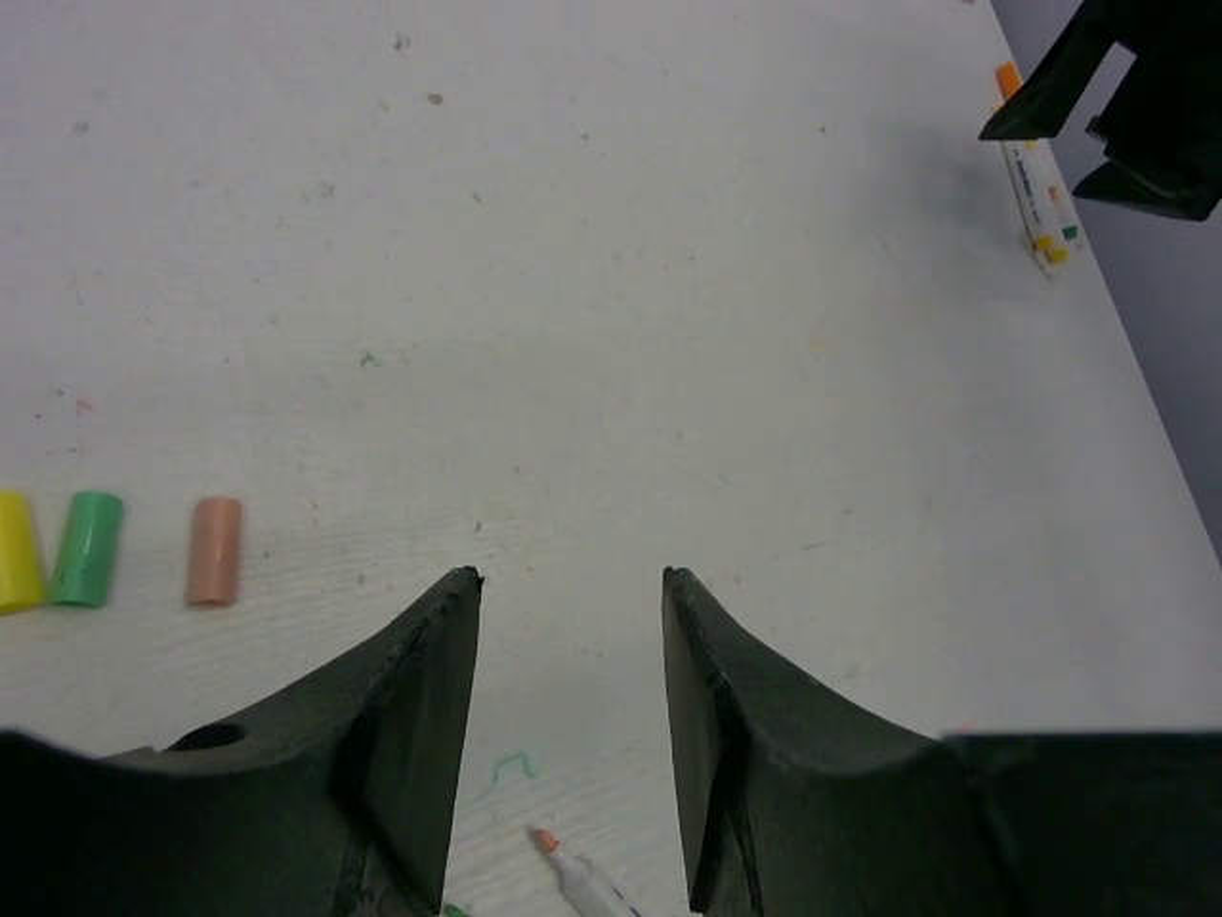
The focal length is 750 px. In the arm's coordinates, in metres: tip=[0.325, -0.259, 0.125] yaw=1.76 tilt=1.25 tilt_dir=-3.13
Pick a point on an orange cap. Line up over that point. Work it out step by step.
Orange cap: pixel (218, 514)
Spot straight below the gripper: (429, 650)
Gap right in the picture ≈ -0.068 m
Gap up in the picture ≈ 0.034 m
Picture right, in the arm's axes = (cos(yaw), sin(yaw)) = (cos(1.76), sin(1.76)) = (-0.188, 0.982)
Picture up, in the arm's axes = (-sin(yaw), cos(yaw)) = (-0.982, -0.188)
Move = gap right × picture right + gap up × picture up = -0.068 × (-0.188, 0.982) + 0.034 × (-0.982, -0.188) = (-0.021, -0.073) m
Goal = tip + move = (0.325, -0.259) + (-0.021, -0.073) = (0.304, -0.332) m
Distance to move = √((-0.021)² + (-0.073)²) = 0.076 m
Lined up before the move (within 0.02 m)? 0.076 ≥ 0.02, so no
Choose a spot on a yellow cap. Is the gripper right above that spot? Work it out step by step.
Yellow cap: pixel (20, 545)
Spot straight below the gripper: (429, 650)
Gap right in the picture ≈ -0.111 m
Gap up in the picture ≈ 0.019 m
Picture right, in the arm's axes = (cos(yaw), sin(yaw)) = (cos(1.76), sin(1.76)) = (-0.188, 0.982)
Picture up, in the arm's axes = (-sin(yaw), cos(yaw)) = (-0.982, -0.188)
Move = gap right × picture right + gap up × picture up = -0.111 × (-0.188, 0.982) + 0.019 × (-0.982, -0.188) = (0.002, -0.113) m
Goal = tip + move = (0.325, -0.259) + (0.002, -0.113) = (0.327, -0.372) m
Distance to move = √(0.002² + (-0.113)²) = 0.113 m
Lined up (within 0.02 m)? 0.113 ≥ 0.02, so no
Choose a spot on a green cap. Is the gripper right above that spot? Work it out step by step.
Green cap: pixel (96, 514)
Spot straight below the gripper: (429, 650)
Gap right in the picture ≈ -0.097 m
Gap up in the picture ≈ 0.029 m
Picture right, in the arm's axes = (cos(yaw), sin(yaw)) = (cos(1.76), sin(1.76)) = (-0.188, 0.982)
Picture up, in the arm's axes = (-sin(yaw), cos(yaw)) = (-0.982, -0.188)
Move = gap right × picture right + gap up × picture up = -0.097 × (-0.188, 0.982) + 0.029 × (-0.982, -0.188) = (-0.010, -0.101) m
Goal = tip + move = (0.325, -0.259) + (-0.010, -0.101) = (0.315, -0.360) m
Distance to move = √((-0.010)² + (-0.101)²) = 0.101 m
Lined up (within 0.02 m)? 0.101 ≥ 0.02, so no
